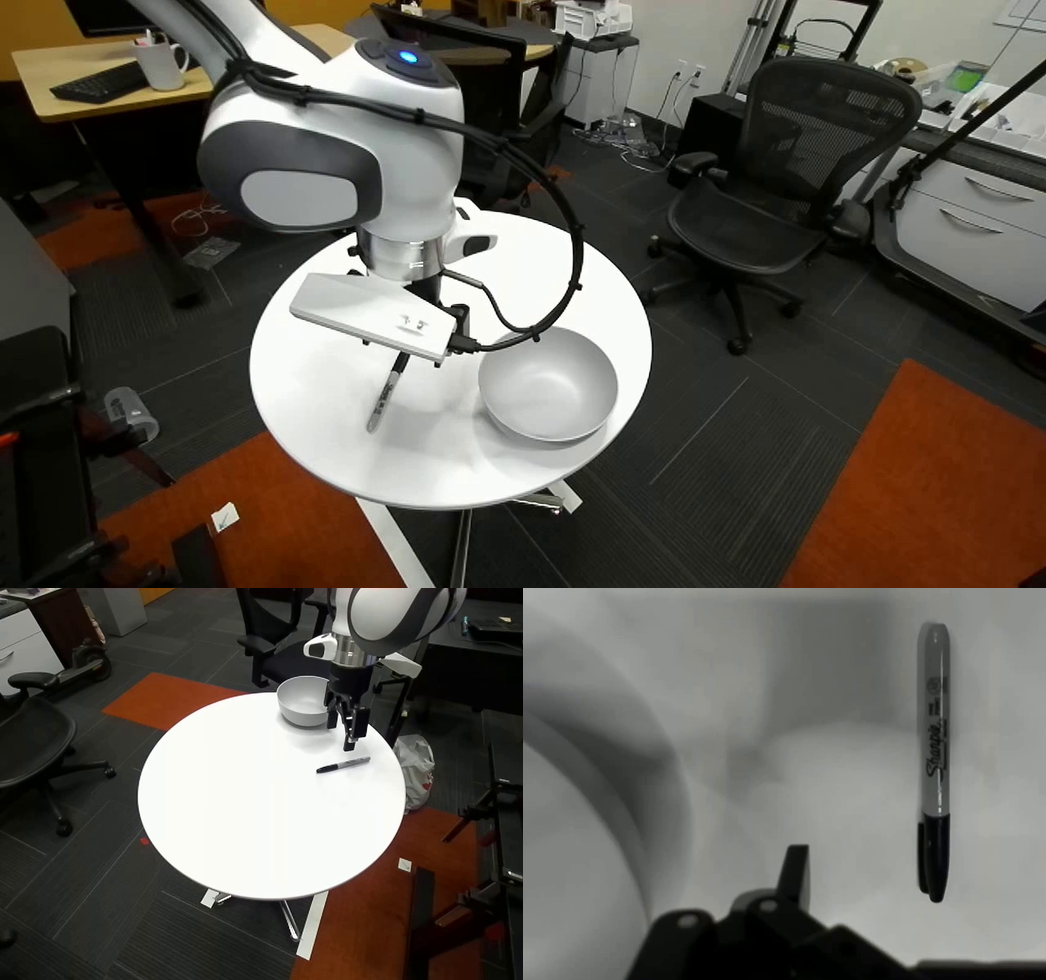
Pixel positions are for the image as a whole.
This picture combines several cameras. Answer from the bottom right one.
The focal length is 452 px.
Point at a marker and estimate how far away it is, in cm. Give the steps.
Pixel: (936, 741)
Edge pixels: (932, 901), (934, 623)
Span in pixels = sqrt((934 - 932)^2 + (901 - 623)^2) = 278 px
Actual span: about 13.4 cm
Distance = focal length * actual span / span in pixels = 452 * 13.4 / 278 = 21.8 cm
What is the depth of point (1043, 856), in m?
0.25
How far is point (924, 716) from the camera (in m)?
0.21
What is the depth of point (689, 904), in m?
0.23
